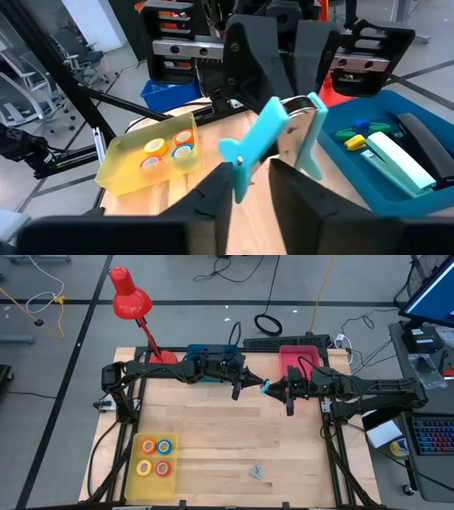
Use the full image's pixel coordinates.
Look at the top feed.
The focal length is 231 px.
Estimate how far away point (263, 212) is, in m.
0.43
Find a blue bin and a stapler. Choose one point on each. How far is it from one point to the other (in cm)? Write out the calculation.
Blue bin: at (355, 185), depth ≈ 40.4 cm
Stapler: at (397, 164), depth ≈ 37.3 cm
Gap across the image ≈ 6.8 cm
Depth gap = 40.4 - 37.3 = 3.1 cm
Distance = √(gap across the image² + depth gap²) = √(6.8² + 3.1²) = 7.5 cm
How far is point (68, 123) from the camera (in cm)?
335.0
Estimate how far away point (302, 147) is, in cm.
10.0
